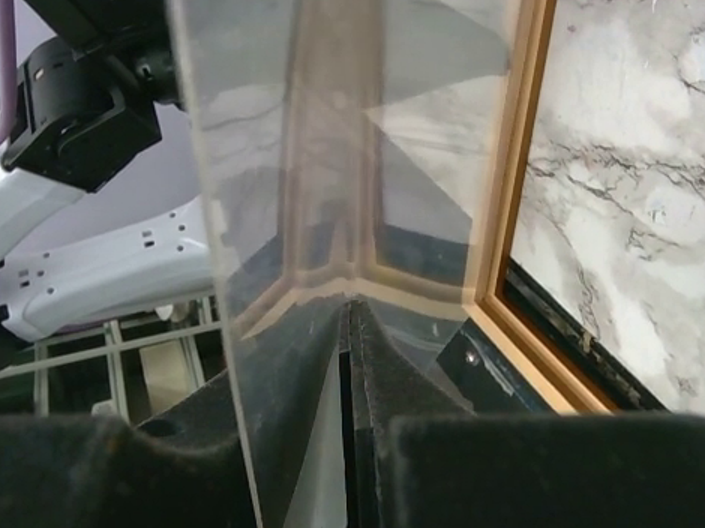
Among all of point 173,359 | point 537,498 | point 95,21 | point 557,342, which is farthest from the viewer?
point 173,359

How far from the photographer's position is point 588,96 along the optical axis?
294mm

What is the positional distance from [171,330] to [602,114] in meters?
2.675

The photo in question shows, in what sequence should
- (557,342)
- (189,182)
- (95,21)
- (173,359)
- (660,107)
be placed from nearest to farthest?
1. (660,107)
2. (95,21)
3. (557,342)
4. (189,182)
5. (173,359)

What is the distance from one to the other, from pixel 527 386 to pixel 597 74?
0.212 m

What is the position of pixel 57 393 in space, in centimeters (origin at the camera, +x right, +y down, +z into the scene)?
(-137.2, 60.2, 276.4)

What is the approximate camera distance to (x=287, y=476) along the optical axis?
88 millimetres

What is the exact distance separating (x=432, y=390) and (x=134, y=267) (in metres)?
0.438

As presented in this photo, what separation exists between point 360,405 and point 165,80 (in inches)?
11.84

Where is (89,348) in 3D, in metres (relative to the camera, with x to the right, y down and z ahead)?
(-1.234, 0.395, 2.779)

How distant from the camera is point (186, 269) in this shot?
19.47 inches

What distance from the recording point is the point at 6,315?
1.530 ft

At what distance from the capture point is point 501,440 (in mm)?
33

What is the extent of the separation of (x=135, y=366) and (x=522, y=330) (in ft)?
8.930

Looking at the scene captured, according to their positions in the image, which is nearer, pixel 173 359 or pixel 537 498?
pixel 537 498

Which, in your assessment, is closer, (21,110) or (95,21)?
(95,21)

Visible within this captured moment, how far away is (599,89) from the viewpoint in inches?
11.29

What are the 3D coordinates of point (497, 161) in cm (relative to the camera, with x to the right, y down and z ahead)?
(8.9, -6.4, 36.1)

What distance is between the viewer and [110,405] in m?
2.704

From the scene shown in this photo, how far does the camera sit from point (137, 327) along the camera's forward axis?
2.742 m

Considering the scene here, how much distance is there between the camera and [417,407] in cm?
8.0

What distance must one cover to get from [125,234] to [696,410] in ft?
1.396

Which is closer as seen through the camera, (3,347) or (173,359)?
(3,347)
